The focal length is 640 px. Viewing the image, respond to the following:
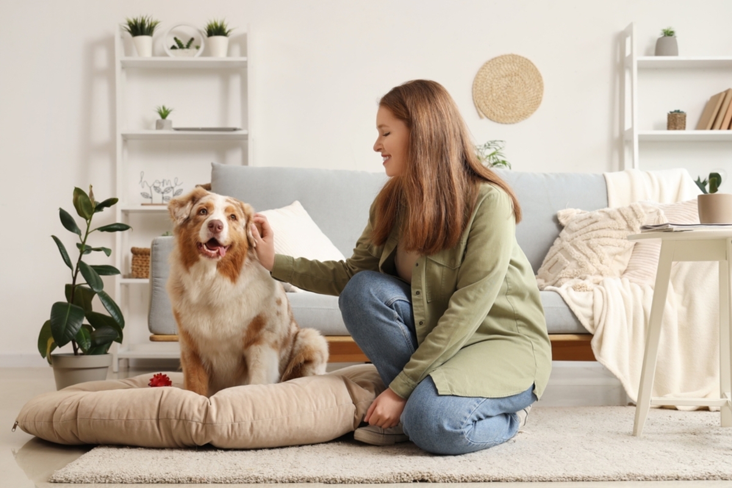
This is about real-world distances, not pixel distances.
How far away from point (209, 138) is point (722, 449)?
3.35 m

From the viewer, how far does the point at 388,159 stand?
1826 mm

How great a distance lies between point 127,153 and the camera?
425 centimetres

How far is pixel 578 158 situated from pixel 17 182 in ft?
12.1

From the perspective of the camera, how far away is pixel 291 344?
204 cm

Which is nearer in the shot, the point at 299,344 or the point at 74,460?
the point at 74,460

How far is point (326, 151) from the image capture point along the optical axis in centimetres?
427

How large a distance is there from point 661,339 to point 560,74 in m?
2.33

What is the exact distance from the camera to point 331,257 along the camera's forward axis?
114 inches

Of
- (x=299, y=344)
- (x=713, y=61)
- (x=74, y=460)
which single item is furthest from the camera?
(x=713, y=61)

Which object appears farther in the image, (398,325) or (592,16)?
(592,16)

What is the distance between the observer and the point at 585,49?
4.28 meters

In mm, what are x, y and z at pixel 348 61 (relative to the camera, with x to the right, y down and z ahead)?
(-119, -1212, 4277)

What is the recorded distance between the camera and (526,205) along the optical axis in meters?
3.28

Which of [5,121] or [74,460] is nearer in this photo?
[74,460]

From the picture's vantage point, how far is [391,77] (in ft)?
14.0

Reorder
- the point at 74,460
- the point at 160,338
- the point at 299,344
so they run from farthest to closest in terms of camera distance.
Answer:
the point at 160,338, the point at 299,344, the point at 74,460

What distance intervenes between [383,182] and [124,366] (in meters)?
2.02

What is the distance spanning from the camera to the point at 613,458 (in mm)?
1628

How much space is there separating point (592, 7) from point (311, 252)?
2770 mm

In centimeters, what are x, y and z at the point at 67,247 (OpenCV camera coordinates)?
(-195, 2, 421)

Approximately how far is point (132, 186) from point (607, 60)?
10.7ft

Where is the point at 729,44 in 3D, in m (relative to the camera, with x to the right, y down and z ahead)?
(2.41, -1.32, 4.27)
